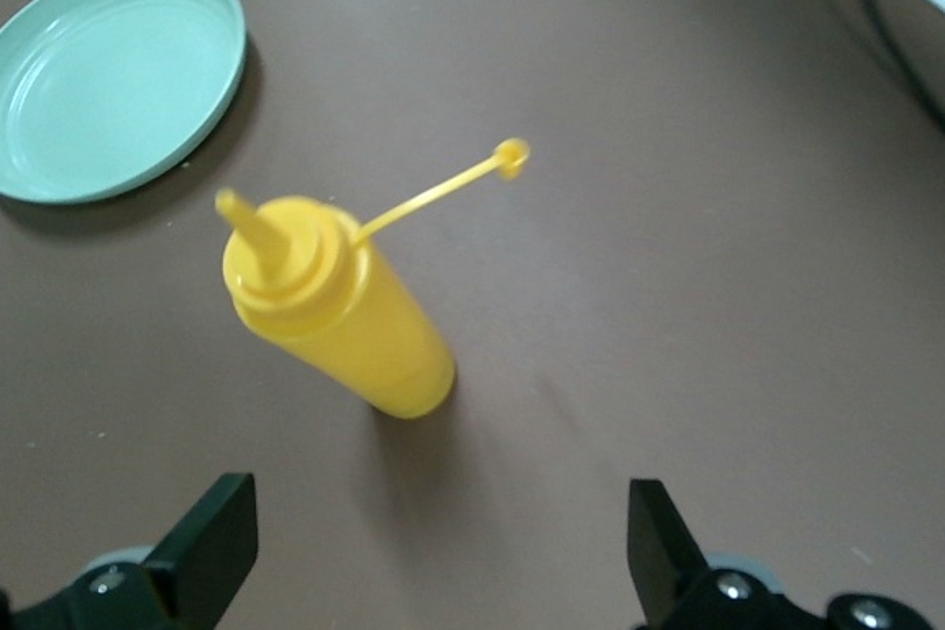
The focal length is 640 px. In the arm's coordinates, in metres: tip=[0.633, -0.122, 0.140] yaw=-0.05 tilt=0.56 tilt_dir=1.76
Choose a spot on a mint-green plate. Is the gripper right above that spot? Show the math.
Mint-green plate: at (112, 76)
Where the gripper would land: (510, 514)
Gap right in the image ≈ -0.270 m
Gap up in the image ≈ 0.288 m
Image right, in the arm's axes = (cos(yaw), sin(yaw)) = (cos(-0.05), sin(-0.05)) = (0.999, -0.050)
Image up, in the arm's axes = (-sin(yaw), cos(yaw)) = (0.050, 0.999)
Move = gap right * image right + gap up * image up = -0.270 * (0.999, -0.050) + 0.288 * (0.050, 0.999) = (-0.255, 0.301) m
Goal = tip + move = (0.633, -0.122) + (-0.255, 0.301) = (0.378, 0.179) m
Length of the move = sqrt((-0.255)^2 + 0.301^2) = 0.394 m
Lined up (within 0.02 m)? 0.394 >= 0.02, so no
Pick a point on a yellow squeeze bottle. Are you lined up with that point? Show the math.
Yellow squeeze bottle: at (312, 286)
Where the gripper would land: (510, 514)
Gap right in the image ≈ -0.039 m
Gap up in the image ≈ 0.056 m
Image right, in the arm's axes = (cos(yaw), sin(yaw)) = (cos(-0.05), sin(-0.05)) = (0.999, -0.050)
Image up, in the arm's axes = (-sin(yaw), cos(yaw)) = (0.050, 0.999)
Move = gap right * image right + gap up * image up = -0.039 * (0.999, -0.050) + 0.056 * (0.050, 0.999) = (-0.036, 0.058) m
Goal = tip + move = (0.633, -0.122) + (-0.036, 0.058) = (0.597, -0.064) m
Length of the move = sqrt((-0.036)^2 + 0.058^2) = 0.068 m
Lined up (within 0.02 m)? 0.068 >= 0.02, so no
